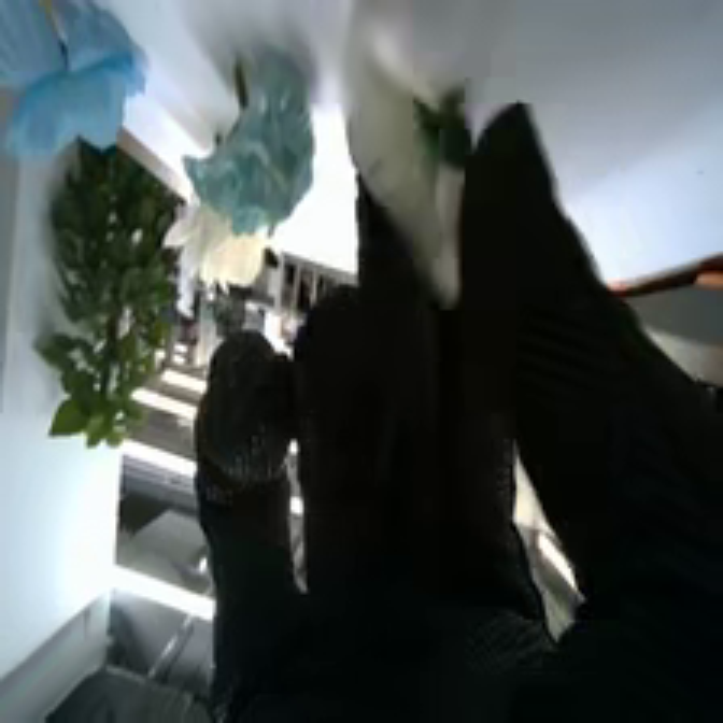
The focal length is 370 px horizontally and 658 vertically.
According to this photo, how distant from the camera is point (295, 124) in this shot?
0.406ft

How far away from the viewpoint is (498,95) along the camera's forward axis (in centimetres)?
10.7

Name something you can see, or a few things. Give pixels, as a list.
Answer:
- ruffled teal flower (259, 153)
- cream-white flower (224, 250)
- pale blue broad-petalled flower (72, 82)

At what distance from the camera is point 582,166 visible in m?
0.127

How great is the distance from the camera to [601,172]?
128 mm
